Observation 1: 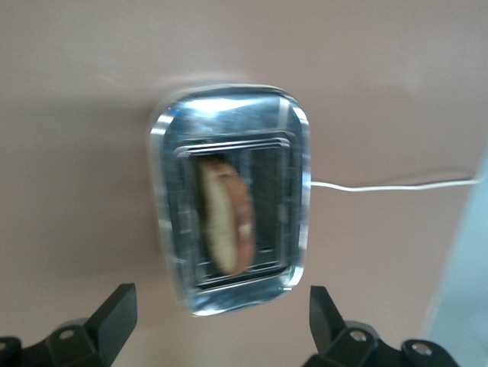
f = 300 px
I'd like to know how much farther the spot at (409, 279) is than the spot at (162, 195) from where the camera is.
Something like 0.416 m.
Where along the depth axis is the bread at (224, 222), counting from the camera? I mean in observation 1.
0.266 m or so.
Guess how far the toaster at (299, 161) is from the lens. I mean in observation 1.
The depth is 0.303 m.
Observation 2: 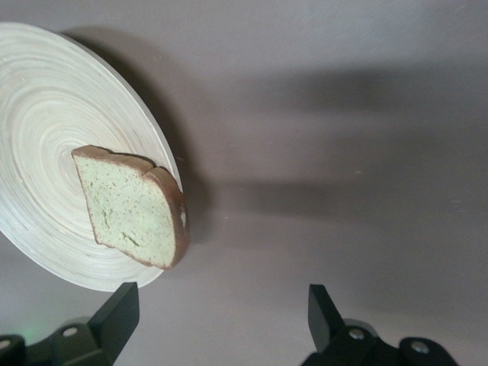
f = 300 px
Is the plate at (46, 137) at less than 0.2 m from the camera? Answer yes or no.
No
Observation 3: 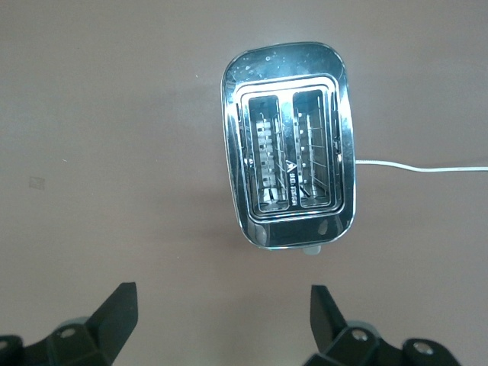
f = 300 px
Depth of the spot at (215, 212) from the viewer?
About 0.562 m from the camera.
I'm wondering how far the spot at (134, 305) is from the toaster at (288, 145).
Close to 0.262 m.
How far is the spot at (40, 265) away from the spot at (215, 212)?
My estimate is 0.371 m.
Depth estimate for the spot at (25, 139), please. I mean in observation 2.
Somewhere near 0.338 m.
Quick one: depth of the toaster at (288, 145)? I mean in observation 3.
Estimated at 0.364 m.
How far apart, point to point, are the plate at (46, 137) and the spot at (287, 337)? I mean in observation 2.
Around 0.367 m, point to point.
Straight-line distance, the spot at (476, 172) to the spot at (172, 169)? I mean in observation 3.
I'd say 0.561 m.
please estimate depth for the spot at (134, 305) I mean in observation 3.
Roughly 0.155 m from the viewpoint.
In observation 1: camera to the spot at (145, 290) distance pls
Somewhere near 0.514 m.
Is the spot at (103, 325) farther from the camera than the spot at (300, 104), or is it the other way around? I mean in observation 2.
The spot at (300, 104) sits farther back.
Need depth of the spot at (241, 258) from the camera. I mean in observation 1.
It's 0.270 m away.
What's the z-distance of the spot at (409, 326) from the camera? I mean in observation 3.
Depth: 0.591 m.
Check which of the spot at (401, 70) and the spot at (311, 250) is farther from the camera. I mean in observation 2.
The spot at (311, 250) is the farther one.
